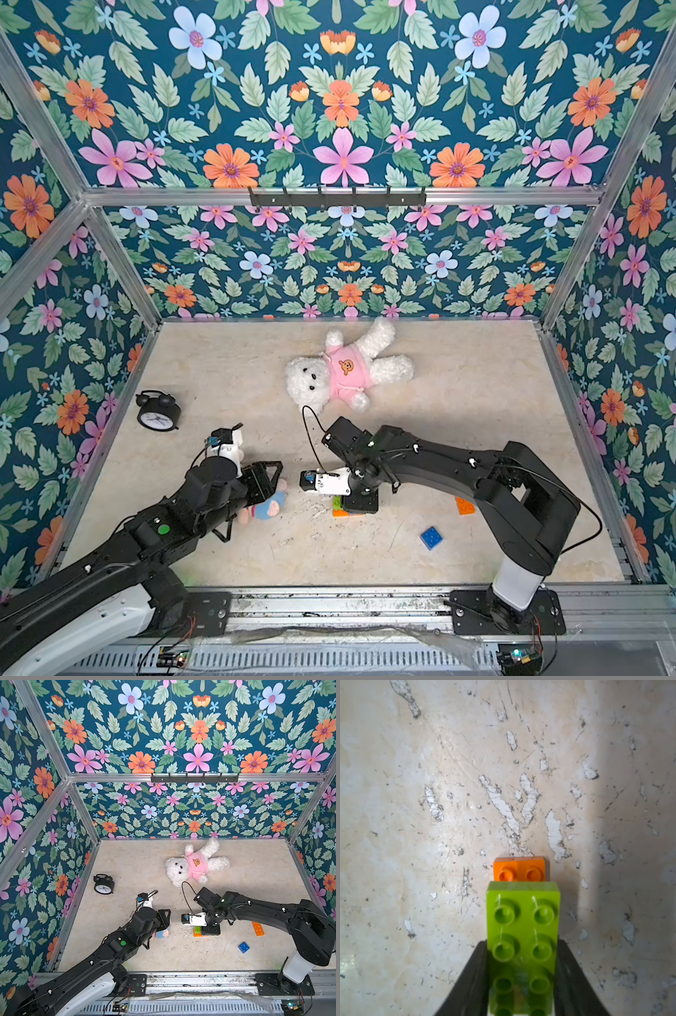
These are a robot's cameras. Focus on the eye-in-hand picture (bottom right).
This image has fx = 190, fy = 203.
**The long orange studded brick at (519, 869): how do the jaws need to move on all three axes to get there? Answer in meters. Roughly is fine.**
right: 0.00, up: 0.02, forward: 0.03

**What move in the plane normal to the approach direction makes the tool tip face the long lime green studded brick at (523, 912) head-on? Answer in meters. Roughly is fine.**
right: 0.00, up: 0.03

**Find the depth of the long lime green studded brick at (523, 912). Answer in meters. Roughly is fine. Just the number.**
0.08

